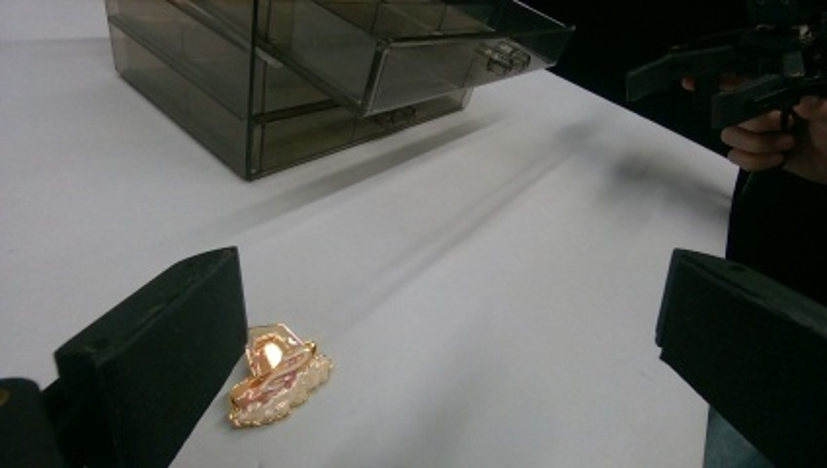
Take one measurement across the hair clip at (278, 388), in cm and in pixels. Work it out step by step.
True size ≈ 3.1 cm
Edge pixels: (267, 424), (295, 335)
Apparent size = √((295 − 267)² + (424 − 335)²) = 93 px
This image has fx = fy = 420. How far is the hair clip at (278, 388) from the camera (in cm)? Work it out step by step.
Depth = focal length × true size ÷ apparent size = 420 × 3.1 ÷ 93 = 14.0 cm
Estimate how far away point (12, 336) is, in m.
0.14
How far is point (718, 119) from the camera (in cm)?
27.9
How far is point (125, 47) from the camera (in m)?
0.25
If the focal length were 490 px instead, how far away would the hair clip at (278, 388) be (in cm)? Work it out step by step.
Depth = focal length × true size ÷ apparent size = 490 × 3.1 ÷ 93 = 16.3 cm
